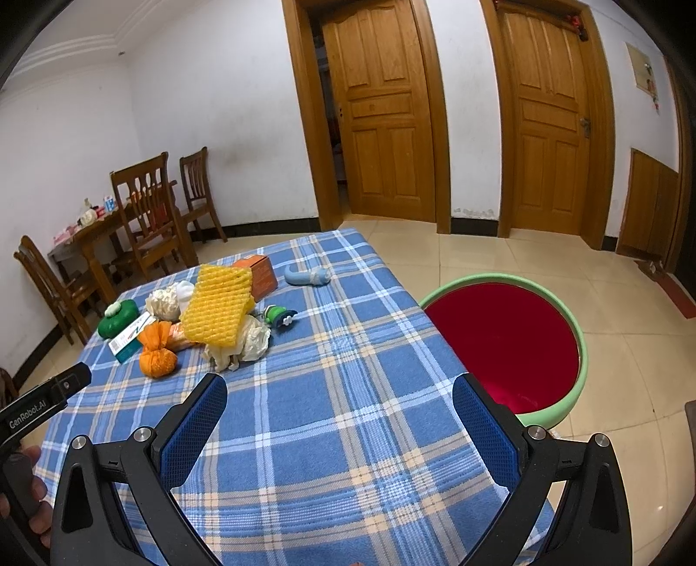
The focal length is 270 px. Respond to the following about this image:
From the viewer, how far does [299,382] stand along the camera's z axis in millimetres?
232

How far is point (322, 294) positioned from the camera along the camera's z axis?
1.128ft

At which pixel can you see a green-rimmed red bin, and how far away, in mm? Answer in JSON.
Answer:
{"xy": [504, 344], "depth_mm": 382}

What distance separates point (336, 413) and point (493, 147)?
182.5cm

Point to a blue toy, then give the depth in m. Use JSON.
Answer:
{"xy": [306, 276], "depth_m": 0.361}

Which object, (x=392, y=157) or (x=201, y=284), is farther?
(x=392, y=157)

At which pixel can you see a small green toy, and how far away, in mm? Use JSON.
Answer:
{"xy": [278, 315], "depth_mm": 293}

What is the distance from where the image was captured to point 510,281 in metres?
0.334

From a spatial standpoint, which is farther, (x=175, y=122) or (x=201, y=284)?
(x=175, y=122)

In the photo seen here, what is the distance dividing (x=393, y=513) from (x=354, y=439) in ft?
0.212

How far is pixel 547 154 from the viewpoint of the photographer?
52.87 inches

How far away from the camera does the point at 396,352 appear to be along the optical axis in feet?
0.797

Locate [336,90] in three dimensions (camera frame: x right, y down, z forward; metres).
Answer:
(-0.043, -1.694, 1.723)

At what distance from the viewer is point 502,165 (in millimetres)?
1376

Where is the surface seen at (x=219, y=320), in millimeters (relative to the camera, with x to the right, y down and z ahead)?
(-116, 22, 236)

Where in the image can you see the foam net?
[219, 311]

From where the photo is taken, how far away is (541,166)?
4.644ft

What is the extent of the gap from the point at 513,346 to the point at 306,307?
333 mm

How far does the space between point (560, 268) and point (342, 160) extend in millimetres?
1979

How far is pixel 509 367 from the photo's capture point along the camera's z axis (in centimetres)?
39.1

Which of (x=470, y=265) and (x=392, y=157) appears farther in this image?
(x=392, y=157)
